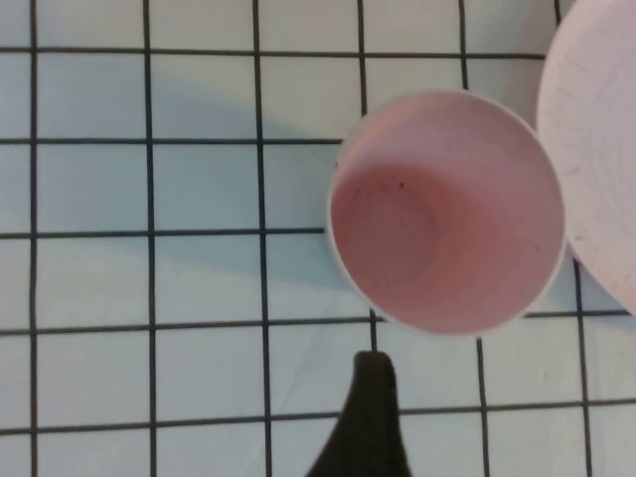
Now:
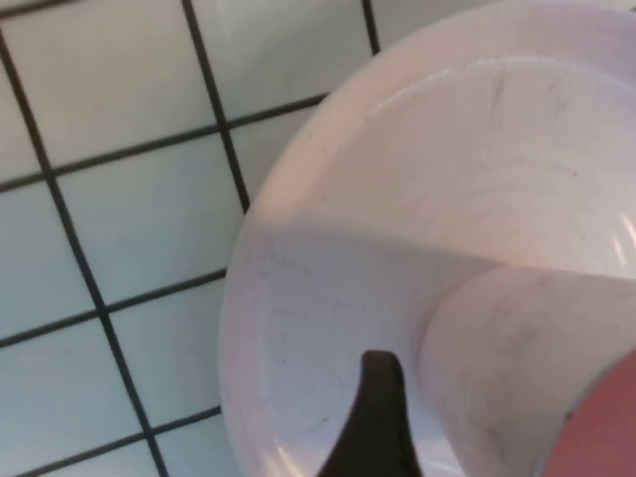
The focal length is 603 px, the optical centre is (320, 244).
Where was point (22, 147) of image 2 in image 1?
out of view
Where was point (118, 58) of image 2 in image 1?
out of view
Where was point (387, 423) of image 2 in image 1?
on the gripper
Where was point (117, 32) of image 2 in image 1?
out of view
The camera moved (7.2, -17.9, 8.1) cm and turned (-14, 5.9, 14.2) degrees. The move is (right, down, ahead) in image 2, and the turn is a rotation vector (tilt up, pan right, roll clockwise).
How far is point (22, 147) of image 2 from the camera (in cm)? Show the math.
In image 1: out of view, so can't triangulate
Depth ≈ 17.4 cm
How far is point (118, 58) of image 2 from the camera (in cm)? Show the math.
In image 1: out of view, so can't triangulate
Depth ≈ 17.6 cm
